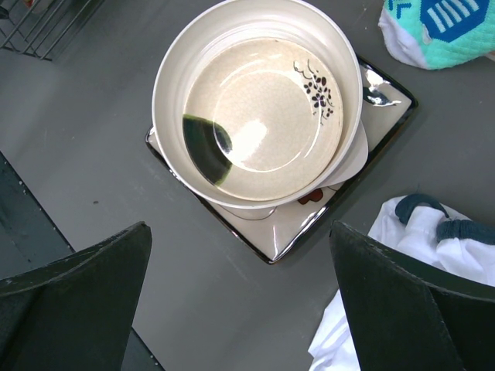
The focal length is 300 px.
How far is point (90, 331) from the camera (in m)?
0.091
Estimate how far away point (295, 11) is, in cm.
27.3
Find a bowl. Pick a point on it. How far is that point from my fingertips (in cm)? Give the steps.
Where the fingertips would meet: at (239, 229), depth ≈ 14.9 cm
Bowl: at (234, 22), depth ≈ 29.2 cm
Ahead = object depth - fingertip depth = 29.2 - 14.9 = 14.3 cm
Right of the fingertips ≈ -0.9 cm
Down from the fingertips ≈ -18.0 cm
Distance = √(ahead² + right² + down²) = √(14.3² + (-0.9)² + (-18.0)²) = 23.0 cm
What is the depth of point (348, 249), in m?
0.124
